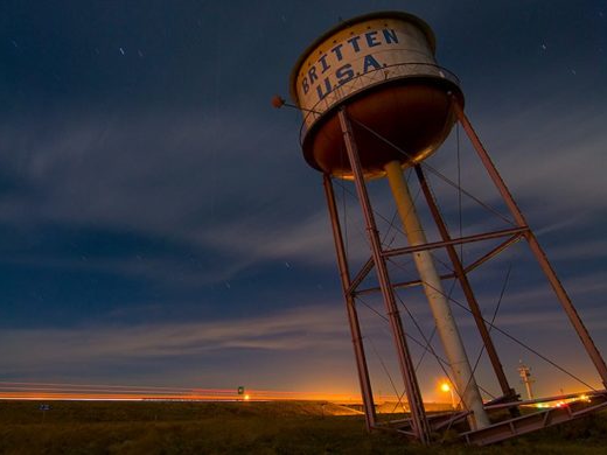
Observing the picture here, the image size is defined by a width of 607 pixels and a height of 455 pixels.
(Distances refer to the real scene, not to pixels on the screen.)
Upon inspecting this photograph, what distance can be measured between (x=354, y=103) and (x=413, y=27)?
4627 millimetres

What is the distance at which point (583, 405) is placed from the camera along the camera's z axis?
10.7 meters

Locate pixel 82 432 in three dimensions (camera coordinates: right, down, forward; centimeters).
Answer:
(-1073, 990, 1733)

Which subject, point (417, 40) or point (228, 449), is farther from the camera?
point (417, 40)

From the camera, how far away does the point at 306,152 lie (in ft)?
52.1

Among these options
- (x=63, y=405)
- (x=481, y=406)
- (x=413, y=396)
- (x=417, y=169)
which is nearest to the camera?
(x=413, y=396)

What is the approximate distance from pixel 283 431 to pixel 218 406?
2542 centimetres

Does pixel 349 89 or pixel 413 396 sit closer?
pixel 413 396

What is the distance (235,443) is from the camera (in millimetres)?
13324

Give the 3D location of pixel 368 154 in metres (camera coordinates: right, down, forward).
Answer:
(2.69, -3.08, 15.70)

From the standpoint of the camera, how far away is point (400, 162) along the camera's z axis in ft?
54.6

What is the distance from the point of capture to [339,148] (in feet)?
50.0

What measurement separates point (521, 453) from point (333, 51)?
14.1 metres

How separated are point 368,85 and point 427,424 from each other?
10.9 m

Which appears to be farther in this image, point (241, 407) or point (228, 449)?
point (241, 407)

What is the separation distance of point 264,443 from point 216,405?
98.9ft

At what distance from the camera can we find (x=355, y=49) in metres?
14.2

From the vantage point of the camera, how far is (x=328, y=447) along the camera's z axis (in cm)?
1174

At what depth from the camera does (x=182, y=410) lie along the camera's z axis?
36.1 metres

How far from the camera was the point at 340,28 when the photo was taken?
14.8 m

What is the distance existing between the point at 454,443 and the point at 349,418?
65.5 ft

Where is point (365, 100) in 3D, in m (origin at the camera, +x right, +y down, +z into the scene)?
(2.22, -4.57, 13.45)

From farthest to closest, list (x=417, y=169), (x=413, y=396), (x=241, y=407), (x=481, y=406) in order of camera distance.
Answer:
(x=241, y=407) > (x=417, y=169) > (x=481, y=406) > (x=413, y=396)
